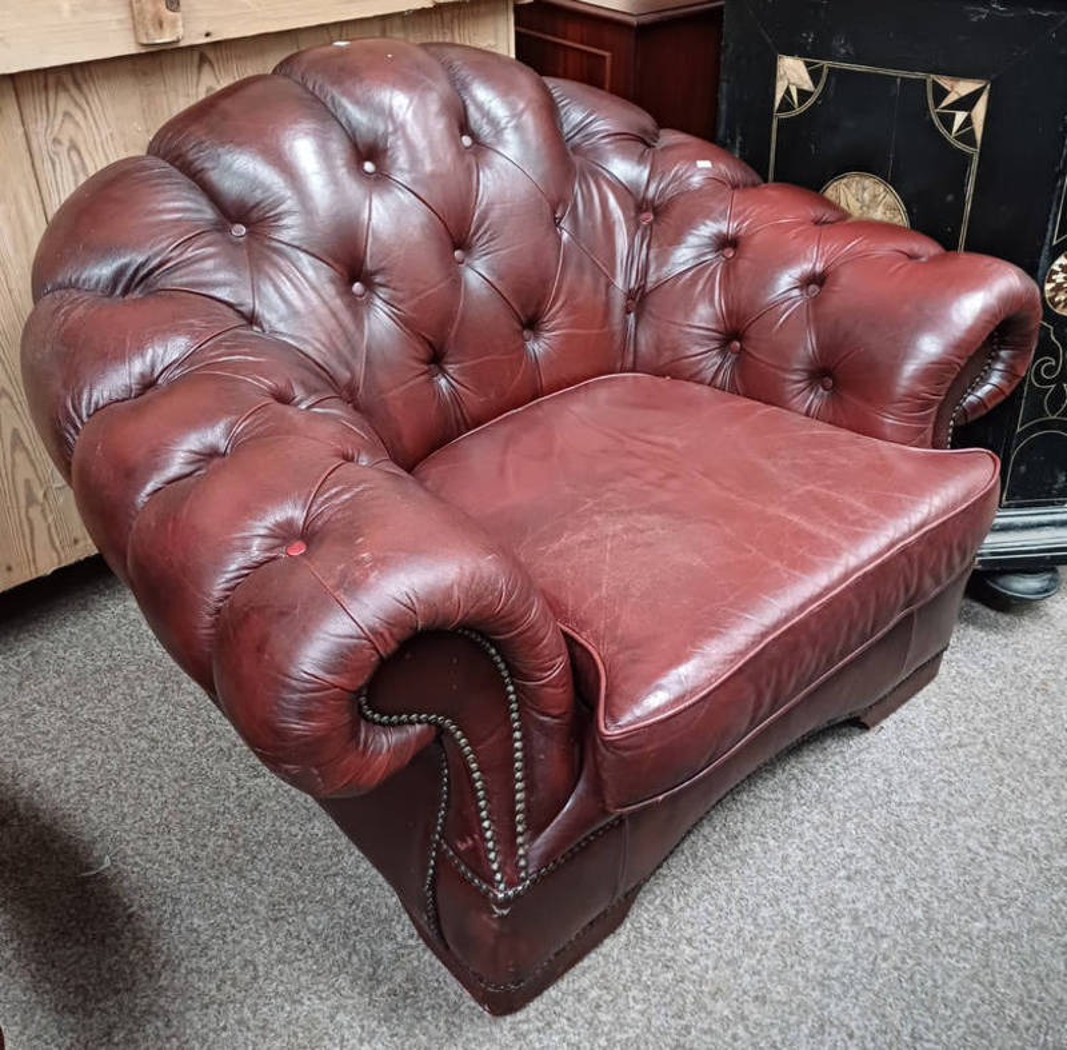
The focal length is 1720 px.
A straight line from the rolled leather arm at (279, 537) to the chair base skirt at (603, 835) would be 0.45m long.
The oxblood leather armchair appears at a camera distance of 1.87m.
The segment joining the leather seat cushion at (711, 550) and the oxblood leather armchair at (512, 466) has a length of 0.27m.
The distance of the surface at (260, 172) from the surface at (775, 306) is about 0.61m.
The distance between the lens and the leather seat cushion at (711, 550) is 1.71m.
